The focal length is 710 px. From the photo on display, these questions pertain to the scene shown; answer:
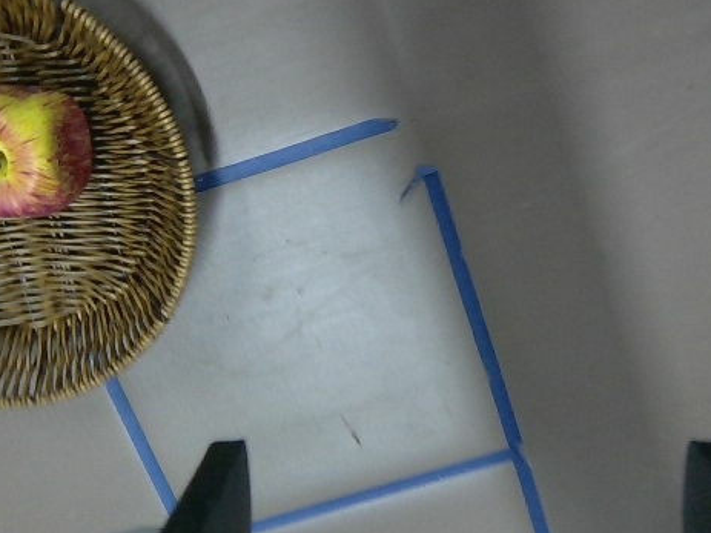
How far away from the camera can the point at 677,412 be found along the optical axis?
1.534 feet

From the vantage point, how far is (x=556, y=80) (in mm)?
397

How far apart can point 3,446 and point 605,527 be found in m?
0.412

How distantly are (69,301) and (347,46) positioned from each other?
0.752ft

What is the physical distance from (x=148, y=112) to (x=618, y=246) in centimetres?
28.5

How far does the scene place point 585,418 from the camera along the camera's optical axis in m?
0.471

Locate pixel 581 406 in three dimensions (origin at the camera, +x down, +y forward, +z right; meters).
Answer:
(0.092, 0.468, 0.149)

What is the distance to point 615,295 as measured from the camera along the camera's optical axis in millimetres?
441

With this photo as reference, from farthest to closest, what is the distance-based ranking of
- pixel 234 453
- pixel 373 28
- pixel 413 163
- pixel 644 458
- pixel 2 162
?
1. pixel 644 458
2. pixel 413 163
3. pixel 373 28
4. pixel 2 162
5. pixel 234 453

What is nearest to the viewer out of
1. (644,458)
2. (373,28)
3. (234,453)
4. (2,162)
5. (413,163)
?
(234,453)

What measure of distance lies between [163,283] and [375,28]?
0.620 feet

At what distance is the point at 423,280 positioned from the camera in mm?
440

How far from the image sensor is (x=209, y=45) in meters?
0.395

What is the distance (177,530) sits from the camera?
119mm

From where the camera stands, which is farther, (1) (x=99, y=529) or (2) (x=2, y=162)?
(1) (x=99, y=529)

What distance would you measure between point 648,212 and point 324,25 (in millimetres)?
223

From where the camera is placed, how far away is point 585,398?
1.528 feet

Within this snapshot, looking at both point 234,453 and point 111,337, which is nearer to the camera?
point 234,453

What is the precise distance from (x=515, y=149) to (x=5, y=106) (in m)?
0.272

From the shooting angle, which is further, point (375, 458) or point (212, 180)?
point (375, 458)

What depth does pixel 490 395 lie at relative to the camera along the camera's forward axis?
46.7cm

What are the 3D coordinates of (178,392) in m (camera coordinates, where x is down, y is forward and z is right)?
(0.081, 0.471, -0.114)

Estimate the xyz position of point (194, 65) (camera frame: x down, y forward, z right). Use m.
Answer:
(-0.113, 0.399, -0.091)
